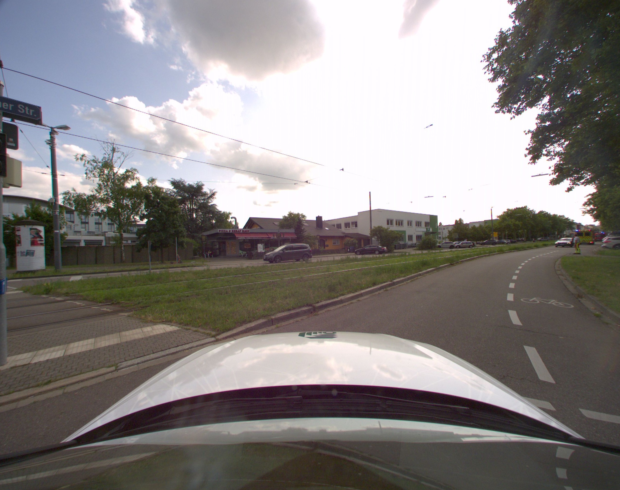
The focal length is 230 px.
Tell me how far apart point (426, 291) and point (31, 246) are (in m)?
28.2

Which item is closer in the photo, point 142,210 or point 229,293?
point 229,293

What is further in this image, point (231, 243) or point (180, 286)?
point (231, 243)

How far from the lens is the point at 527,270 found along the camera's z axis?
10871 millimetres

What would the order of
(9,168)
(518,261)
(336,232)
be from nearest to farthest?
(9,168), (518,261), (336,232)

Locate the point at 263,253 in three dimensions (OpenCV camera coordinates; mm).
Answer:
(-6669, 1274, 30481)

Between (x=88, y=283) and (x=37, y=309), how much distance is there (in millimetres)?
4783

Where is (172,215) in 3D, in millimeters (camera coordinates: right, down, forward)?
(-15894, -3085, 26041)

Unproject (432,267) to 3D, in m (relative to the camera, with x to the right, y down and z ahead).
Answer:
(6.00, 1.19, 11.81)

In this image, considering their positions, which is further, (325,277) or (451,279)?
(325,277)

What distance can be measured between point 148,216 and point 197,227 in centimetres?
3690

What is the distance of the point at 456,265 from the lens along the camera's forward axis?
13.4m

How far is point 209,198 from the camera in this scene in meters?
56.8

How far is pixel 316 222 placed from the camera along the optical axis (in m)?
50.6

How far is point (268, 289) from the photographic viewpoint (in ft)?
24.5

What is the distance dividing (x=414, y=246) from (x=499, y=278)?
49977mm

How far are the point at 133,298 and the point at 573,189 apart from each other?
2485 centimetres

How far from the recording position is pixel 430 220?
67.7 metres

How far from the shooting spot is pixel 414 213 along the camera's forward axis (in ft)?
205

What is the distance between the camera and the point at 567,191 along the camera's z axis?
1571 cm

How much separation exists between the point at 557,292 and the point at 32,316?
13.7 m

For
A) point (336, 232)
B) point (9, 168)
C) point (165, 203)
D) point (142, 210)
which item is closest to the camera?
point (9, 168)

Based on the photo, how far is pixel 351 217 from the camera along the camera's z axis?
5994cm
